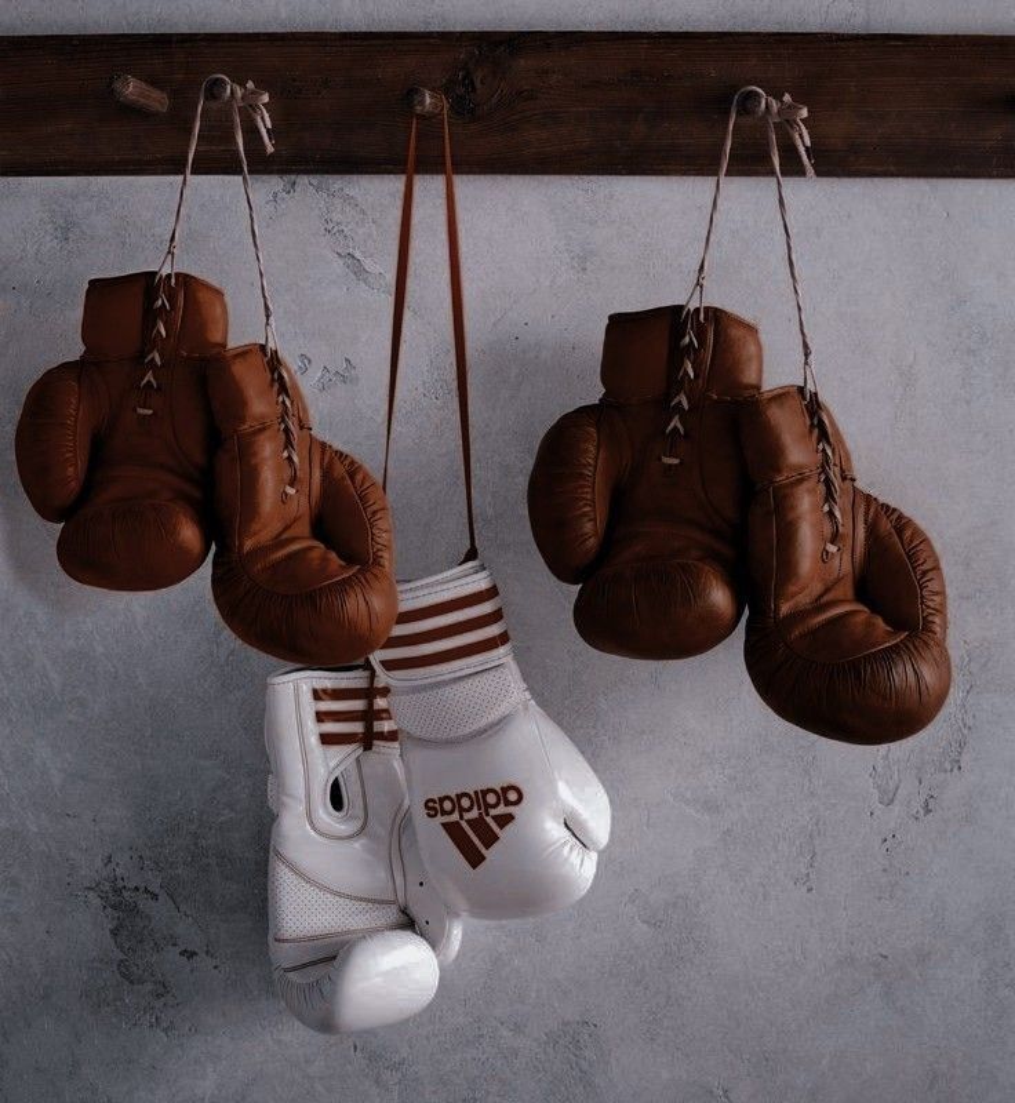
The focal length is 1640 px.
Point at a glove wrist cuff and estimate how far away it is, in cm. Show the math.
Location: (446, 629)
Endpoints: (385, 676), (497, 589)
Size in pixels = sqrt((497 - 385)^2 + (676 - 589)^2) = 142 px
True size ≈ 11.0 cm
Distance from the camera = focal length * true size / size in pixels = 1640 * 11.0 / 142 = 127.0 cm
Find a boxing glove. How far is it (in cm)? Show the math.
Location: (345, 859)
Endpoints: (320, 672), (370, 1025)
Size in pixels = sqrt((370 - 320)^2 + (1025 - 672)^2) = 357 px
True size ≈ 28.7 cm
Distance from the camera = focal length * true size / size in pixels = 1640 * 28.7 / 357 = 131.8 cm
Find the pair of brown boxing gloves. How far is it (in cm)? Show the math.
Location: (739, 530)
Endpoints: (603, 397), (930, 720)
Size in pixels = sqrt((930 - 603)^2 + (720 - 397)^2) = 460 px
True size ≈ 33.8 cm
Distance from the camera = focal length * true size / size in pixels = 1640 * 33.8 / 460 = 120.5 cm
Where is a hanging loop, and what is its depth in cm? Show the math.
Location: (455, 279)
Endpoints: (418, 88), (464, 560)
Size in pixels = sqrt((464 - 418)^2 + (560 - 88)^2) = 474 px
True size ≈ 37.7 cm
Distance from the camera = focal length * true size / size in pixels = 1640 * 37.7 / 474 = 130.4 cm
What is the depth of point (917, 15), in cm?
135.9
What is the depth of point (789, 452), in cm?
119.2
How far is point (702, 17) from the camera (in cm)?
135.9
